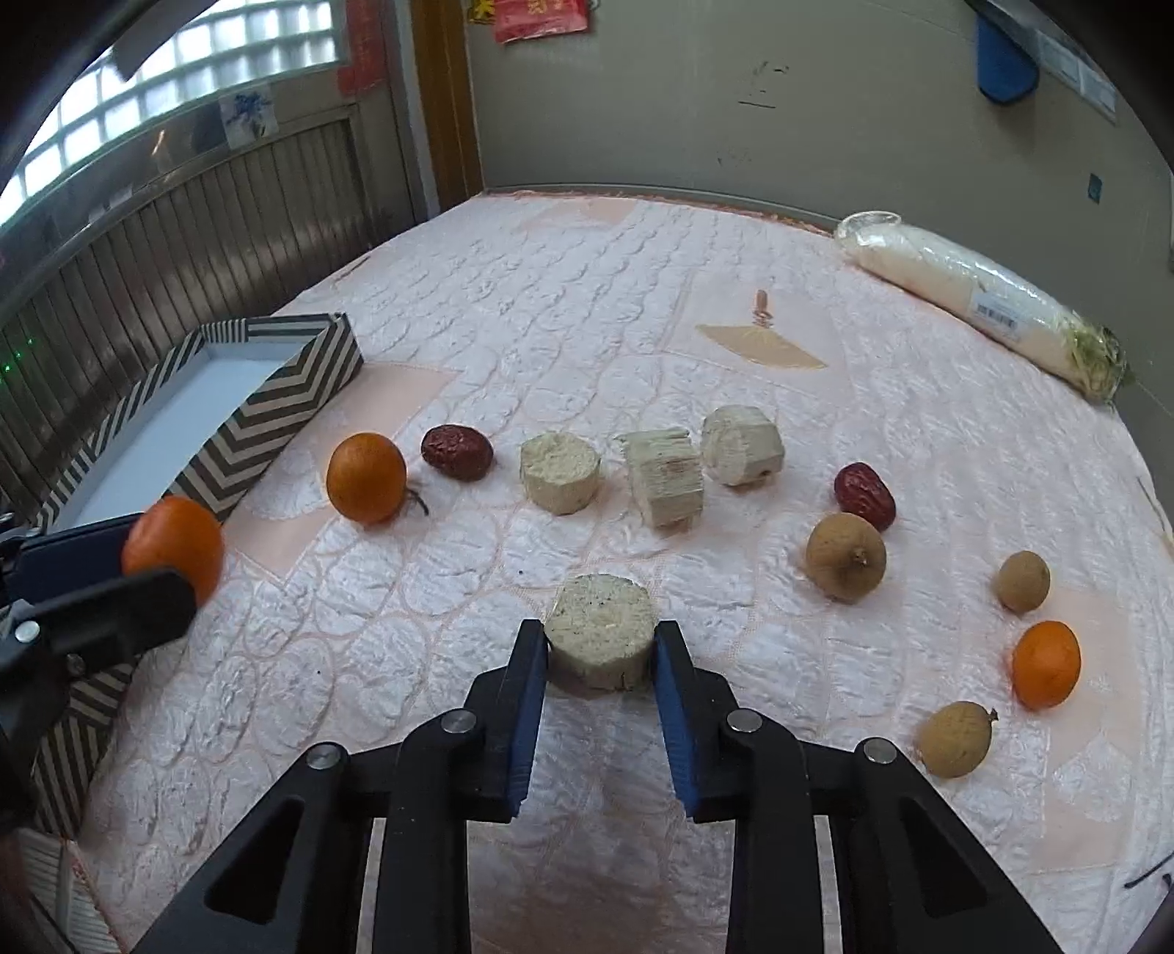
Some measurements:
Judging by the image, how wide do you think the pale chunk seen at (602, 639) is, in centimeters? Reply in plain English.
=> The pale chunk seen at (602, 639) has a width of 2.7cm.
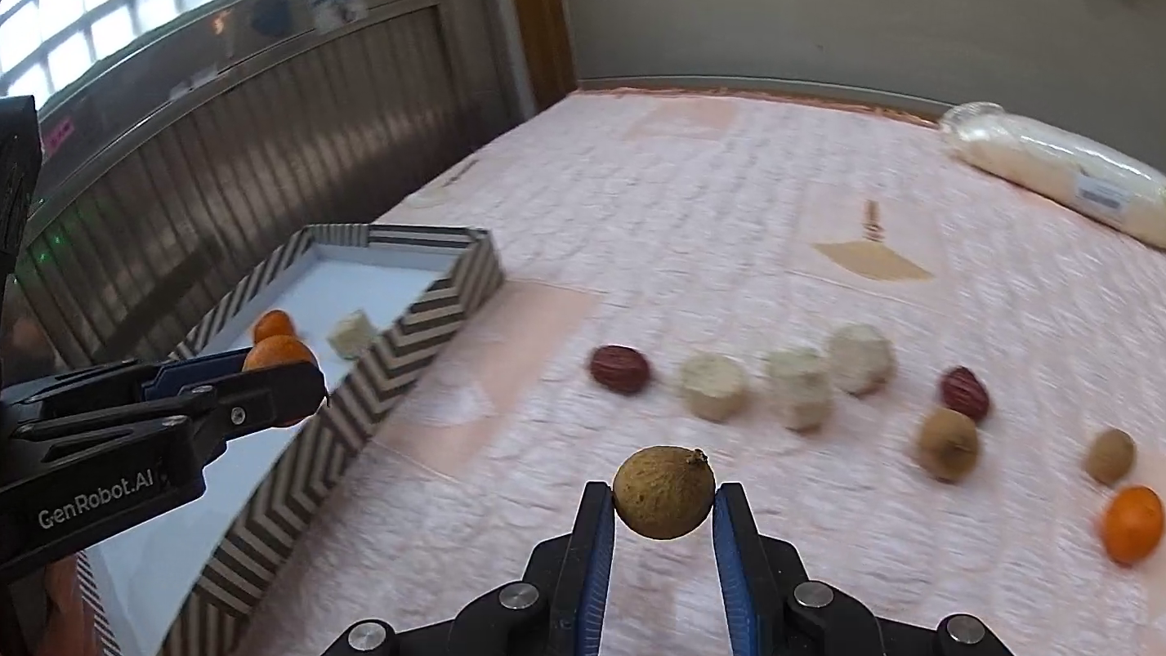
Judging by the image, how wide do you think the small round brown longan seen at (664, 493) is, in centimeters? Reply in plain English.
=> The small round brown longan seen at (664, 493) has a width of 2.4cm.
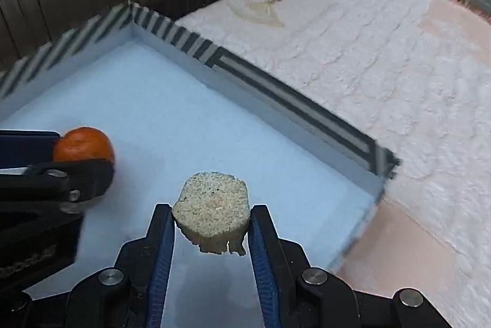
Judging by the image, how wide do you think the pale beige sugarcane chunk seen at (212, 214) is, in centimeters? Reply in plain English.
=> The pale beige sugarcane chunk seen at (212, 214) has a width of 2.9cm.
